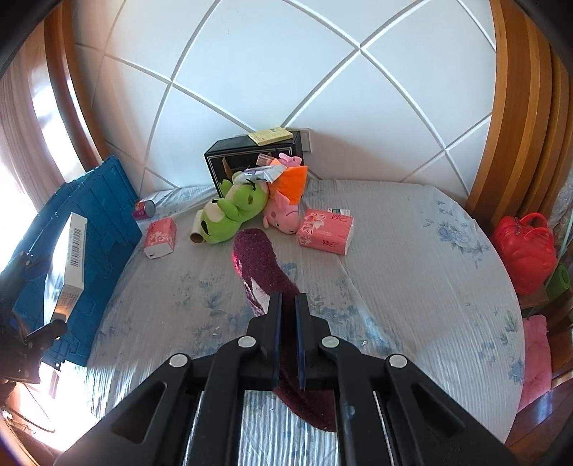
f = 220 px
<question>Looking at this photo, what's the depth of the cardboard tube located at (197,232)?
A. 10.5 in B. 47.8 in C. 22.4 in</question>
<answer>C</answer>
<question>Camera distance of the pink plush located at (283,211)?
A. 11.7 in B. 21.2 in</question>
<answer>B</answer>
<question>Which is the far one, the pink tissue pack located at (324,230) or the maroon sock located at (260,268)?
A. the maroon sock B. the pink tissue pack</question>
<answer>B</answer>
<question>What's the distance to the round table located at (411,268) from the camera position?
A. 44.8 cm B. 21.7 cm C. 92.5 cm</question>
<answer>A</answer>
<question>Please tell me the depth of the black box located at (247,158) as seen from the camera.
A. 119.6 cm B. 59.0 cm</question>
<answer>B</answer>
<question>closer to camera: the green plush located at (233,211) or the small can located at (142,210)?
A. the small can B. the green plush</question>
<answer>B</answer>
